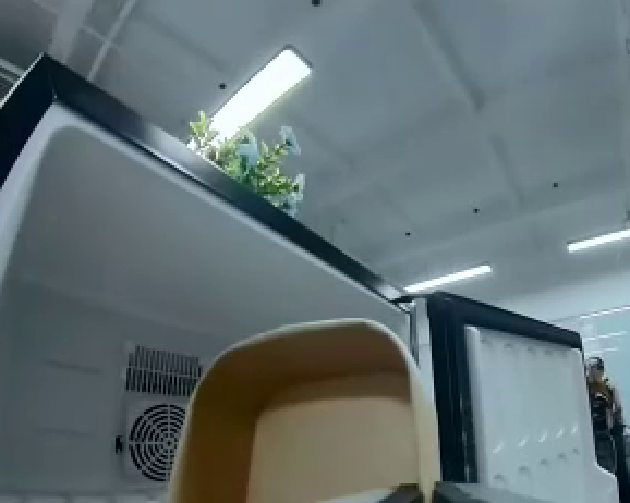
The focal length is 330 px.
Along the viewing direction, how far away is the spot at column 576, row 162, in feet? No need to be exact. Around 9 ft.
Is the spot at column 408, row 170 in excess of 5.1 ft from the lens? Yep
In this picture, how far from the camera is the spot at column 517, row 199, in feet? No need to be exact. Its depth is about 12 ft.
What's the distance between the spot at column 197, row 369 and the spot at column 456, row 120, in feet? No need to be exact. I'd say 10 ft.
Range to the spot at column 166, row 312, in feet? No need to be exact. It's about 1 ft away.
